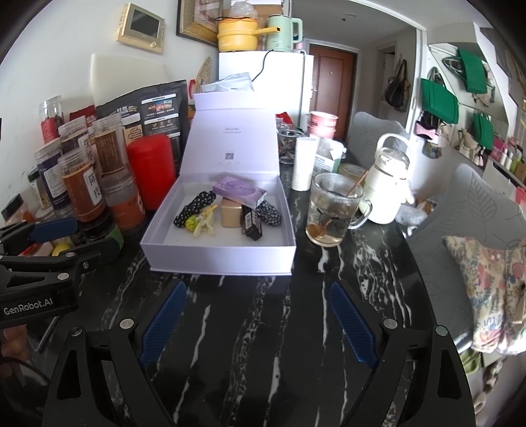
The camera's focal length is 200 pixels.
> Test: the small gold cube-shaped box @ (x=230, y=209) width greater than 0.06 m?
no
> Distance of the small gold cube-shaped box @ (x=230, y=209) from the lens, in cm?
34.5 cm
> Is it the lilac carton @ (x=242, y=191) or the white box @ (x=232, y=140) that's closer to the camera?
the lilac carton
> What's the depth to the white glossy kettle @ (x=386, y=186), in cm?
34.2 cm
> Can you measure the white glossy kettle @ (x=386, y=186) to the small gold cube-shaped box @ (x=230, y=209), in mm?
307 mm
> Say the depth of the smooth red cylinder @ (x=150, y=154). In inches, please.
13.1 in
